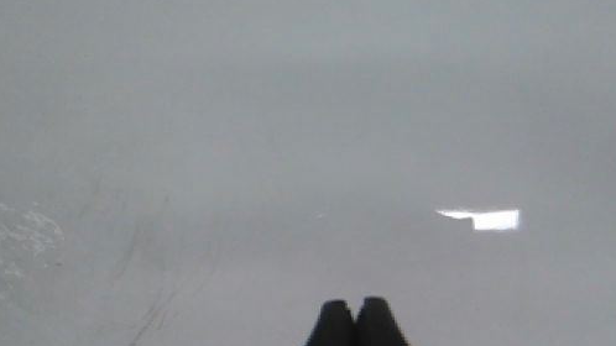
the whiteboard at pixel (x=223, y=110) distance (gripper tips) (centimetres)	21.2
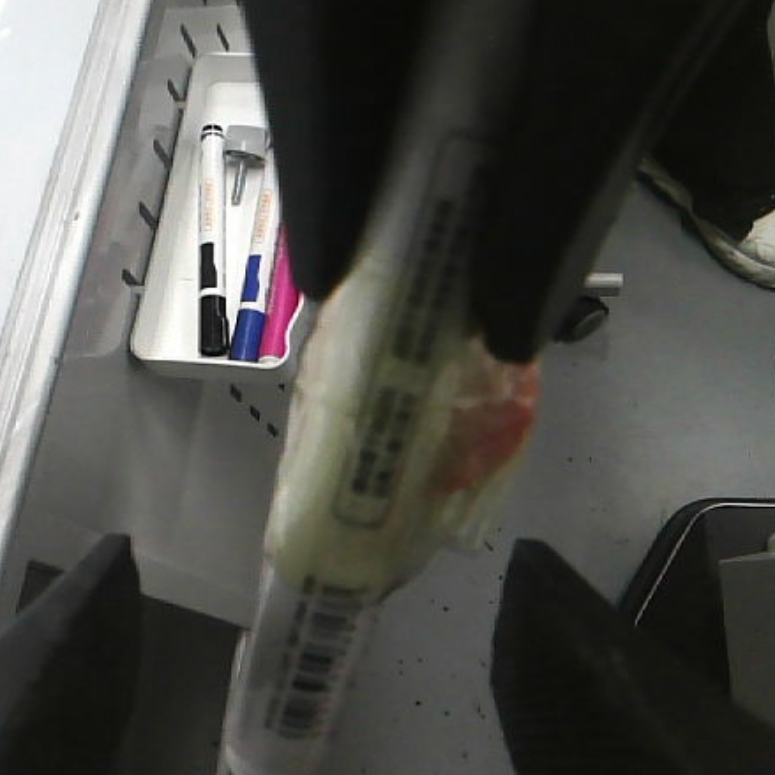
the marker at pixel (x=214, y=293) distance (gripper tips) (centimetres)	35.2
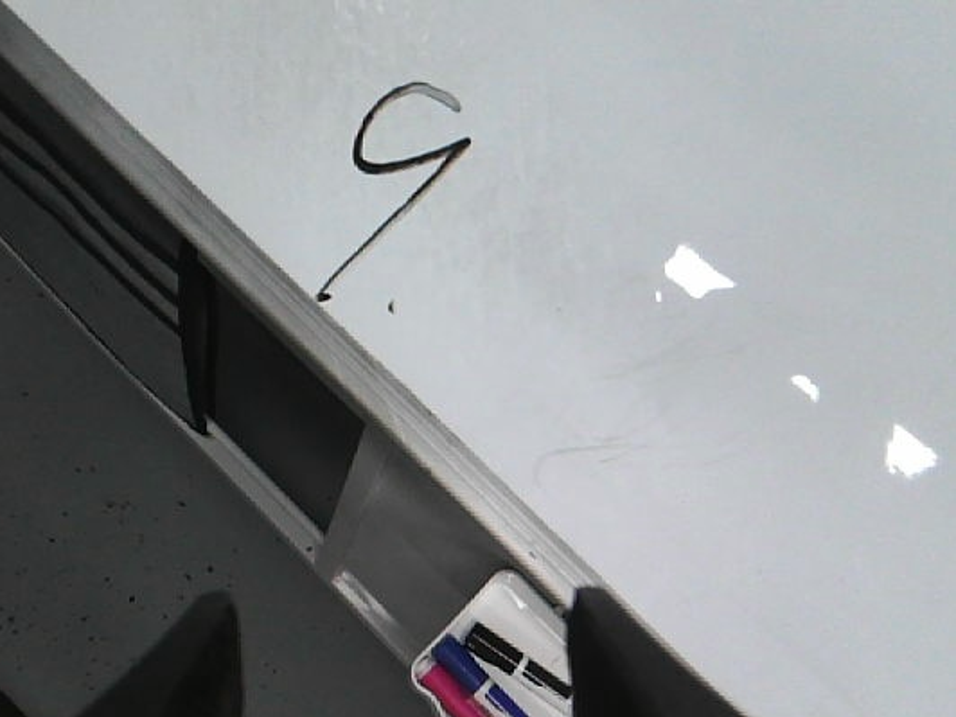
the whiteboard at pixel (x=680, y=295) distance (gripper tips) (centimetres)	23.3
